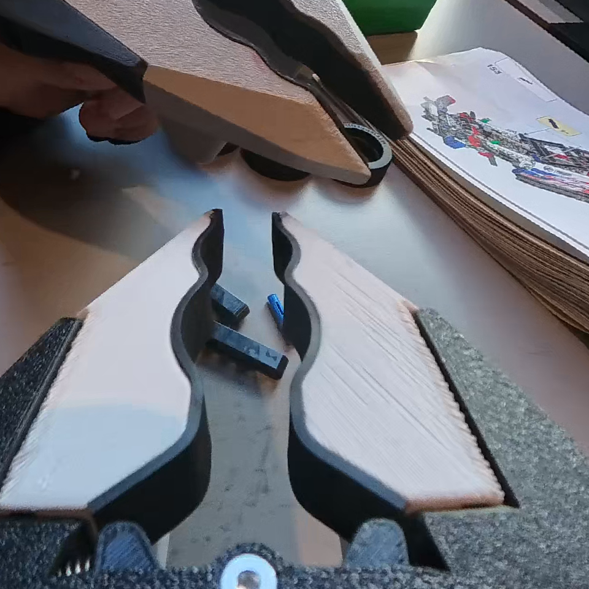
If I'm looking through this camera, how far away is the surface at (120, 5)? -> Around 119 mm.
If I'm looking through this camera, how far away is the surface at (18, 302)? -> Around 186 mm.
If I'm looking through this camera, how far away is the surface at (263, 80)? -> Around 123 mm.
